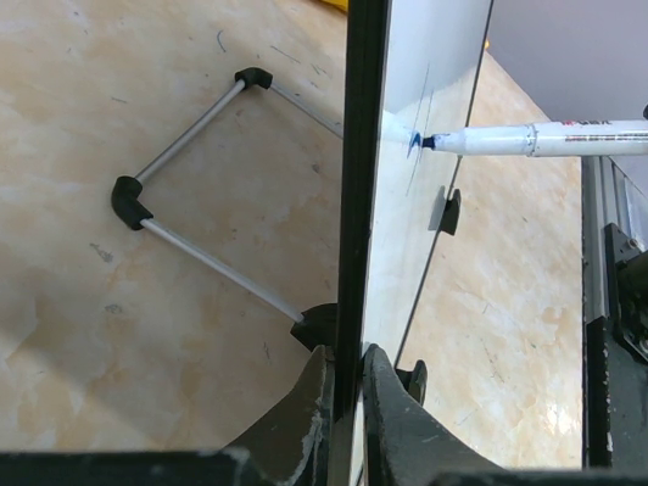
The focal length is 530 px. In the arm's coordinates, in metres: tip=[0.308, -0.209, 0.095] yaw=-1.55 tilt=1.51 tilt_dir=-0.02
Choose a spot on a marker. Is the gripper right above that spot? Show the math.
Marker: pixel (590, 137)
Spot straight below the gripper: (232, 449)
Gap right in the picture: about 0.039 m
Gap up in the picture: about 0.052 m
Picture right, in the arm's axes = (cos(yaw), sin(yaw)) = (cos(-1.55), sin(-1.55)) = (0.021, -1.000)
Picture up, in the arm's axes = (-sin(yaw), cos(yaw)) = (1.000, 0.021)
Move = gap right * picture right + gap up * picture up = 0.039 * (0.021, -1.000) + 0.052 * (1.000, 0.021) = (0.053, -0.038) m
New position = tip + move = (0.308, -0.209) + (0.053, -0.038) = (0.361, -0.247) m
Length of the move = sqrt(0.053^2 + (-0.038)^2) = 0.065 m
Lined up (within 0.02 m)? 0.065 >= 0.02, so no
